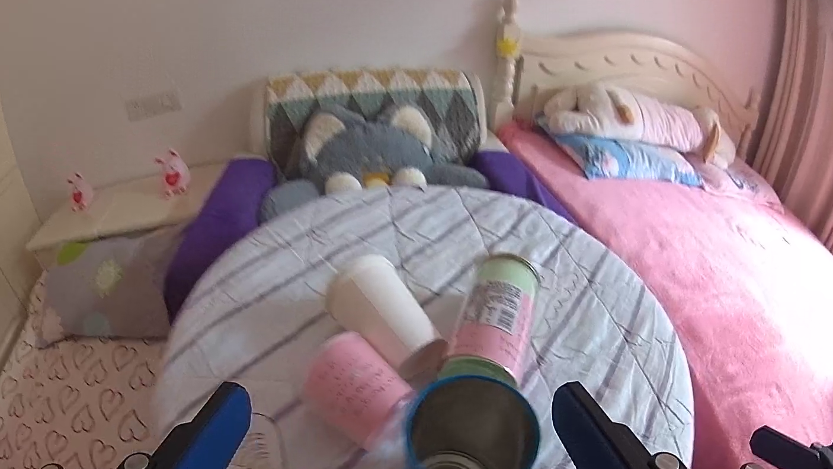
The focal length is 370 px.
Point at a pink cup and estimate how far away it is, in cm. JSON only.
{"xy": [352, 388], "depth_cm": 23.4}
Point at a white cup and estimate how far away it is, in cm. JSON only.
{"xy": [369, 300], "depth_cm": 29.2}
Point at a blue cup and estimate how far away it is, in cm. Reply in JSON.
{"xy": [471, 434], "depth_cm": 21.6}
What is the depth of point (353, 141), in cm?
94.4
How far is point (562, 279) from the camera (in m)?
0.401
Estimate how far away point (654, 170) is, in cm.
102.2
